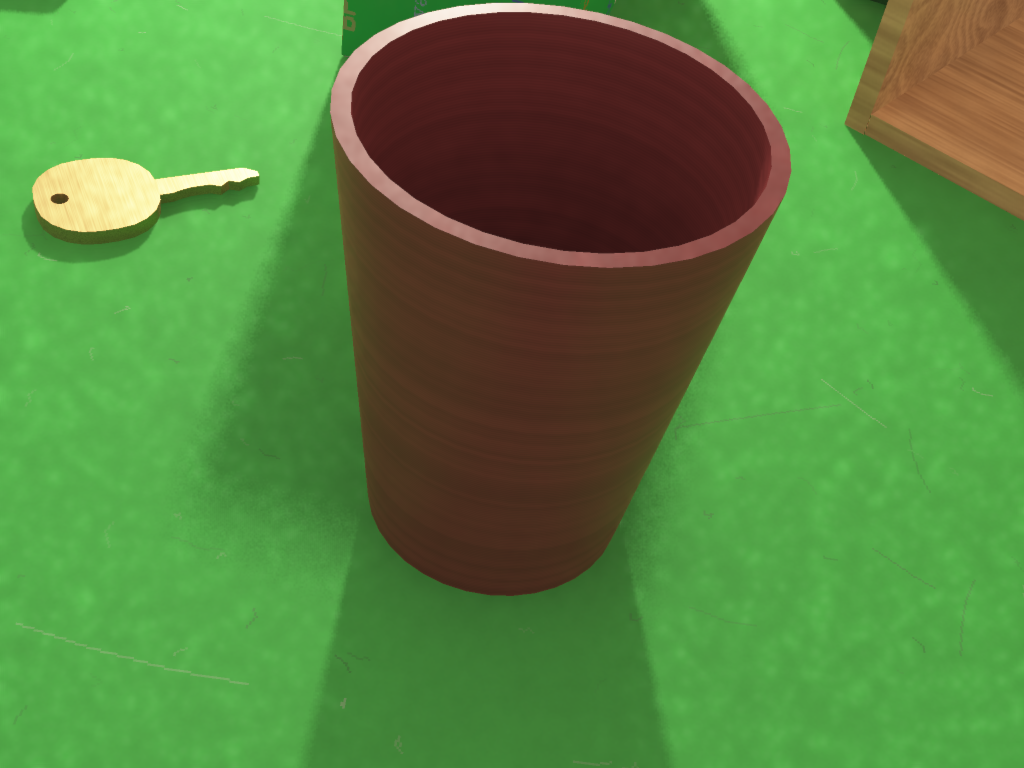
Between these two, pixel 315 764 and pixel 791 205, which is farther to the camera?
pixel 791 205

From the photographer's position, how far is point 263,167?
1.079 feet

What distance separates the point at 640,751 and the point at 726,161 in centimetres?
10.0

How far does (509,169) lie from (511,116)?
11mm

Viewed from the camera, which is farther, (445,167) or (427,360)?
(445,167)

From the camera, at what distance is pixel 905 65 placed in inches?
14.64

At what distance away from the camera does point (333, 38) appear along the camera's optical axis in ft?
1.235

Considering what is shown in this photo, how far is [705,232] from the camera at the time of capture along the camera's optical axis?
0.742 ft

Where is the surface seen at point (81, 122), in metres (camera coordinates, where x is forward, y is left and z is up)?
(0.332, 0.107, 0.065)

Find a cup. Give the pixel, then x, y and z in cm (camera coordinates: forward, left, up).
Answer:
(516, 336), at (18.9, -0.1, 0.7)

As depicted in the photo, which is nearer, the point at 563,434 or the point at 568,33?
the point at 563,434

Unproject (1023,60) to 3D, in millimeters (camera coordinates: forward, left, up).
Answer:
(408, -156, 99)

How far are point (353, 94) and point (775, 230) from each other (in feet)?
0.538

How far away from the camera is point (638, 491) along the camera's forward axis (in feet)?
0.879

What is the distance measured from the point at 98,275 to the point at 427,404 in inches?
4.62

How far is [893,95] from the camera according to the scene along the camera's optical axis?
1.240 feet

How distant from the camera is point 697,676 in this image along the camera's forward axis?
0.780ft

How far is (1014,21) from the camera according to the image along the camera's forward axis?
1.398ft
